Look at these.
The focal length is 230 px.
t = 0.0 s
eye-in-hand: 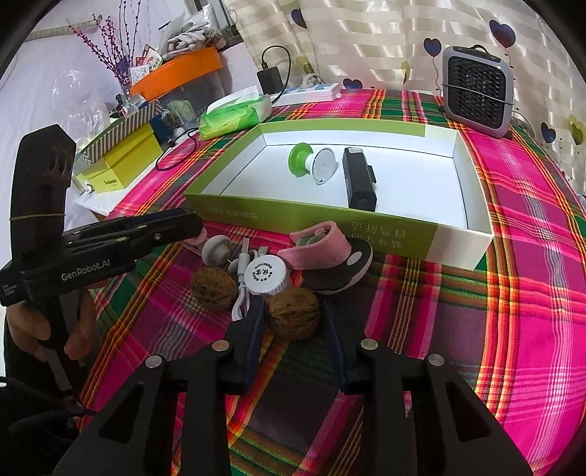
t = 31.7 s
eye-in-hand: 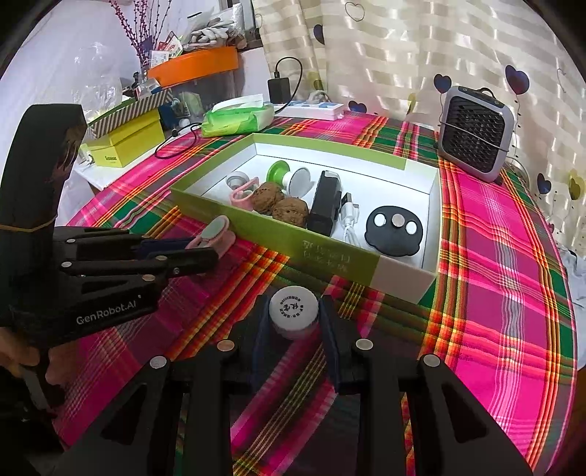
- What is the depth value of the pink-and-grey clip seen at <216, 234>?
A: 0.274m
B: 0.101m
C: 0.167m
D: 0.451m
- C
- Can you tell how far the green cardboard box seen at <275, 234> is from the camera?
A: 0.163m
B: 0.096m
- A
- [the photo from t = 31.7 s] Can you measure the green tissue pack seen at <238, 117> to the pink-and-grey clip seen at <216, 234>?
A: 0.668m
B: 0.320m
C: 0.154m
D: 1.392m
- B
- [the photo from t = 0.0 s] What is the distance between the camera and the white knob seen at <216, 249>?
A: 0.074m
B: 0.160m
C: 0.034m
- B
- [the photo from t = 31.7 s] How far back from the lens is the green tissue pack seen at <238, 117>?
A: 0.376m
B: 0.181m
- A
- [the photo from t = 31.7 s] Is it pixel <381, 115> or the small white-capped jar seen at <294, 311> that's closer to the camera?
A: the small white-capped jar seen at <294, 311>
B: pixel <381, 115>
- A
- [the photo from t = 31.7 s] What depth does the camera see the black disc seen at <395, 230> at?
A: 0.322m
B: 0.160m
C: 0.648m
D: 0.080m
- B
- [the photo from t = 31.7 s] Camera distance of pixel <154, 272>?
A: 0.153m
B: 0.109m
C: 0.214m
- B
